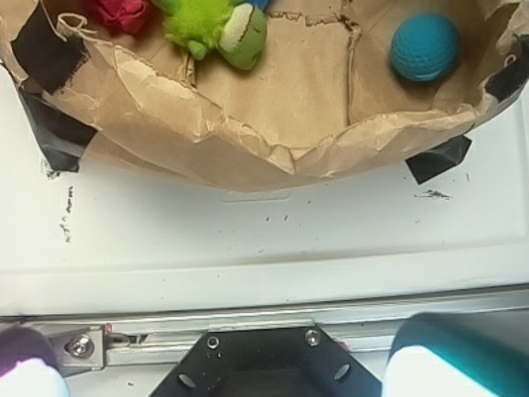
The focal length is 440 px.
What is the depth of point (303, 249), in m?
0.278
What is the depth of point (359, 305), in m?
0.270
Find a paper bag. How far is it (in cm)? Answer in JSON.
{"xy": [204, 133], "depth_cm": 15.7}
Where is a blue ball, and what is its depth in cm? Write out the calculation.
Location: (425, 49)
Endpoints: (420, 81), (430, 14)
Size in pixels = √((430 - 420)² + (81 - 14)²) = 68 px
Physical size ≈ 4.1 cm
Distance = focal length · physical size / size in pixels = 440 · 4.1 / 68 = 26.5 cm
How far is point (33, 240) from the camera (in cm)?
28.5
